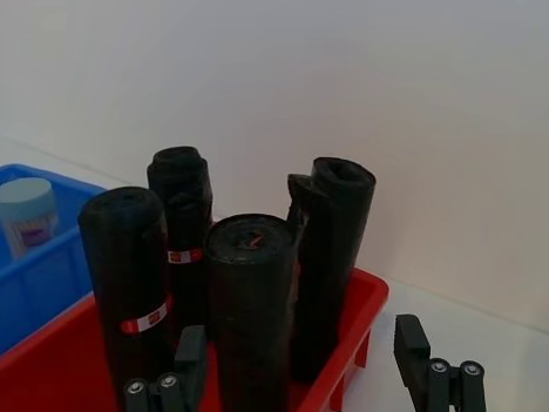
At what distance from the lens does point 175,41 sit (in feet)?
1.579

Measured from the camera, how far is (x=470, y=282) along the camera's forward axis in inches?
16.54

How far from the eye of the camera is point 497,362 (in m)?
0.374

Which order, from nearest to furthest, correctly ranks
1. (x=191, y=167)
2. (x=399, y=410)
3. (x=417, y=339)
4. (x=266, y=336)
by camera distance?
(x=417, y=339) → (x=266, y=336) → (x=191, y=167) → (x=399, y=410)

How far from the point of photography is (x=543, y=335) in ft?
1.300

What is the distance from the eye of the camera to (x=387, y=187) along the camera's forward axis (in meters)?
0.424

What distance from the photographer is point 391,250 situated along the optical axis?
1.487 ft

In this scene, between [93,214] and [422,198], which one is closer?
[93,214]

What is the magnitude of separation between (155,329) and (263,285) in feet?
0.333

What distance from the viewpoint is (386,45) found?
363mm

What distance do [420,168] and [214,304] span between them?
0.244 m

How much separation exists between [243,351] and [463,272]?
26.6 centimetres

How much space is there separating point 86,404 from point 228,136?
0.941 feet

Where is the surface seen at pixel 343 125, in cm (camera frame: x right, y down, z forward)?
(6.3, -7.4, 41.9)

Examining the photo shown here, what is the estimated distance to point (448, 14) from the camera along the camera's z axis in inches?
12.87

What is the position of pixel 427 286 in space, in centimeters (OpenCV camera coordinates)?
(14.9, 7.9, 44.8)

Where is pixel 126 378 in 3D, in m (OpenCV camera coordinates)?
(-0.094, 0.109, 0.298)

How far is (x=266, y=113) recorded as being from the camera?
460 millimetres

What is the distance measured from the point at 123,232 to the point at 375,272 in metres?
0.301

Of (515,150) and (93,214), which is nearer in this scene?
(93,214)

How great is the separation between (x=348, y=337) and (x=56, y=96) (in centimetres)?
53.9

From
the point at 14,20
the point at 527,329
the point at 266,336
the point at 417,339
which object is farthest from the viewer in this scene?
the point at 14,20

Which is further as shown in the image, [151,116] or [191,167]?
[151,116]
